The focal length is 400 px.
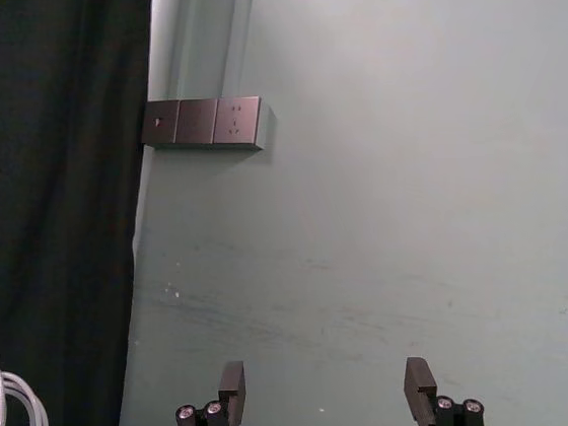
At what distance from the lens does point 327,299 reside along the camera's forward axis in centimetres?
66.3

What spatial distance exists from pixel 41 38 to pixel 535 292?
88.4cm

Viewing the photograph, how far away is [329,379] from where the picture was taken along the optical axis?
2.132 feet

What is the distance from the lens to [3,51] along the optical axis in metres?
0.67

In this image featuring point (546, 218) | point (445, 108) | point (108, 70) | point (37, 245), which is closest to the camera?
point (546, 218)

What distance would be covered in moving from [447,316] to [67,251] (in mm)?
670

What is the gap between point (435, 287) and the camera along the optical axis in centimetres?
59.5

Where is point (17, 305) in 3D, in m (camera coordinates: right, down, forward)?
(-0.467, 0.163, 0.706)

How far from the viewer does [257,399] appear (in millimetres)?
699

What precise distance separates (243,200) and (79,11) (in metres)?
0.45

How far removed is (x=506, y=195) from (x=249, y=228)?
0.42 m

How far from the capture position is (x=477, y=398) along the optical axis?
55.9 centimetres

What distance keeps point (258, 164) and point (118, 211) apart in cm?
29.9

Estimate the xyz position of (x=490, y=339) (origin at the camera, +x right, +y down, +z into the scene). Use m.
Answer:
(0.298, 0.183, 0.559)

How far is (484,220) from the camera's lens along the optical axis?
0.58 m

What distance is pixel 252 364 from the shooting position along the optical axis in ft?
2.32

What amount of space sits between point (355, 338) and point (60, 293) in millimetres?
540

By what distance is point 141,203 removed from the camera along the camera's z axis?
835mm

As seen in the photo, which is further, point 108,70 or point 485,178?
point 108,70

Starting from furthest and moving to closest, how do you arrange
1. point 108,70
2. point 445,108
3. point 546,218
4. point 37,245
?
point 108,70
point 37,245
point 445,108
point 546,218

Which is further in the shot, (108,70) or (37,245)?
(108,70)

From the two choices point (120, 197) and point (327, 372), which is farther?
point (120, 197)

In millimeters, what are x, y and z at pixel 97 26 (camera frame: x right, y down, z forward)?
(-350, -351, 770)
